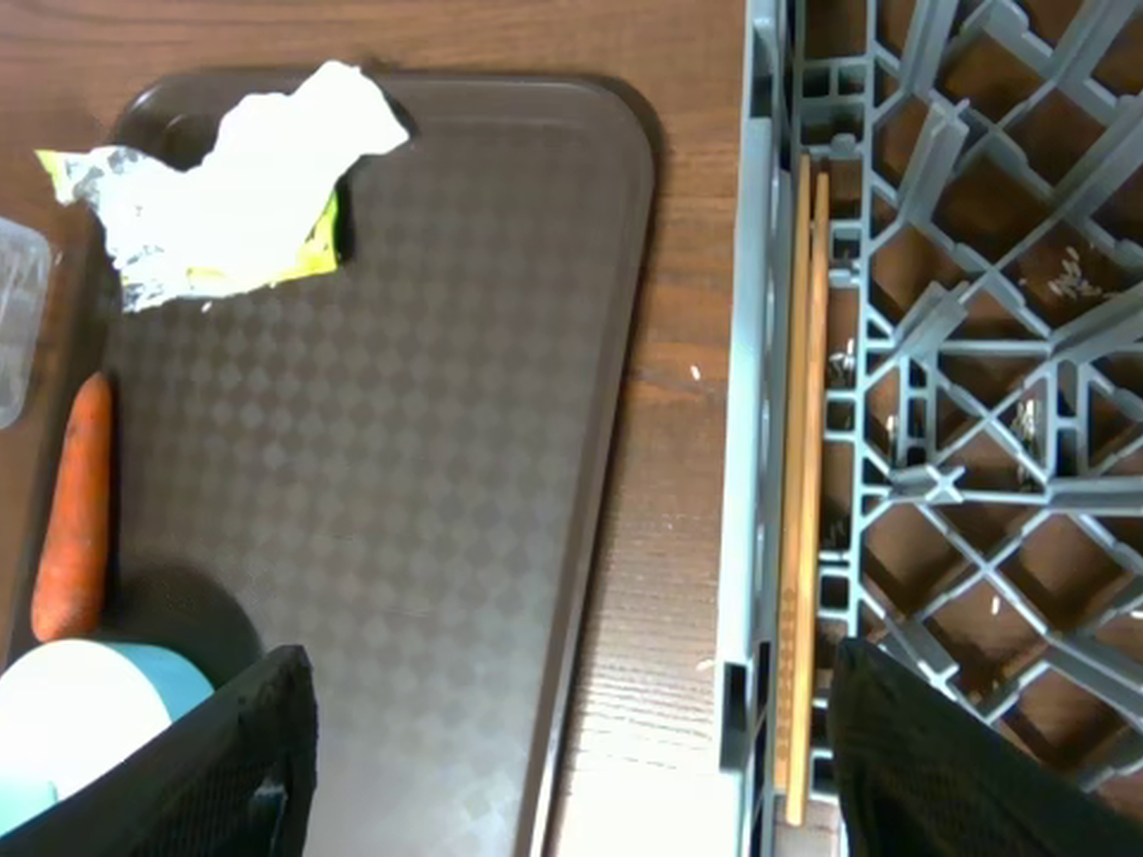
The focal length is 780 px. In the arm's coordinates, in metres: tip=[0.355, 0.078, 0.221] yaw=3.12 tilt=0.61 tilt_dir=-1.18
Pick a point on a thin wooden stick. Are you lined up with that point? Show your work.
Thin wooden stick: at (810, 479)
Spot straight below the gripper: (731, 579)
Gap right in the image ≈ 0.031 m
Gap up in the image ≈ 0.039 m
Image right, in the arm's axes = (cos(yaw), sin(yaw)) = (cos(3.12), sin(3.12)) = (-1.000, 0.022)
Image up, in the arm's axes = (-sin(yaw), cos(yaw)) = (-0.022, -1.000)
Move = gap right × image right + gap up × image up = 0.031 × (-1.000, 0.022) + 0.039 × (-0.022, -1.000) = (-0.032, -0.038) m
New position = tip + move = (0.355, 0.078) + (-0.032, -0.038) = (0.323, 0.040) m
Length of the move = √((-0.032)² + (-0.038)²) = 0.050 m
Lined up (within 0.02 m)? 0.050 ≥ 0.02, so no
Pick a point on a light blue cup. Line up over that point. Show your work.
Light blue cup: at (86, 698)
Spot straight below the gripper: (731, 579)
Gap right in the image ≈ -0.301 m
Gap up in the image ≈ -0.062 m
Image right, in the arm's axes = (cos(yaw), sin(yaw)) = (cos(3.12), sin(3.12)) = (-1.000, 0.022)
Image up, in the arm's axes = (-sin(yaw), cos(yaw)) = (-0.022, -1.000)
Move = gap right × image right + gap up × image up = -0.301 × (-1.000, 0.022) + (-0.062) × (-0.022, -1.000) = (0.302, 0.055) m
New position = tip + move = (0.355, 0.078) + (0.302, 0.055) = (0.657, 0.133) m
Length of the move = √(0.302² + 0.055²) = 0.307 m
Lined up before moving (within 0.02 m)? 0.307 ≥ 0.02, so no
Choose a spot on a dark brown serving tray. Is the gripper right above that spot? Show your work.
Dark brown serving tray: at (367, 429)
Spot straight below the gripper: (731, 579)
Gap right in the image ≈ -0.167 m
Gap up in the image ≈ 0.066 m
Image right, in the arm's axes = (cos(yaw), sin(yaw)) = (cos(3.12), sin(3.12)) = (-1.000, 0.022)
Image up, in the arm's axes = (-sin(yaw), cos(yaw)) = (-0.022, -1.000)
Move = gap right × image right + gap up × image up = -0.167 × (-1.000, 0.022) + 0.066 × (-0.022, -1.000) = (0.166, -0.070) m
New position = tip + move = (0.355, 0.078) + (0.166, -0.070) = (0.521, 0.008) m
Length of the move = √(0.166² + (-0.070)²) = 0.180 m
Lined up (within 0.02 m)? 0.180 ≥ 0.02, so no
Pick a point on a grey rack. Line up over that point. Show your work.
Grey rack: at (1082, 486)
Spot straight below the gripper: (731, 579)
Gap right in the image ≈ 0.121 m
Gap up in the image ≈ 0.035 m
Image right, in the arm's axes = (cos(yaw), sin(yaw)) = (cos(3.12), sin(3.12)) = (-1.000, 0.022)
Image up, in the arm's axes = (-sin(yaw), cos(yaw)) = (-0.022, -1.000)
Move = gap right × image right + gap up × image up = 0.121 × (-1.000, 0.022) + 0.035 × (-0.022, -1.000) = (-0.122, -0.032) m
New position = tip + move = (0.355, 0.078) + (-0.122, -0.032) = (0.233, 0.046) m
Length of the move = √((-0.122)² + (-0.032)²) = 0.126 m
Lined up before moving (within 0.02 m)? 0.126 ≥ 0.02, so no
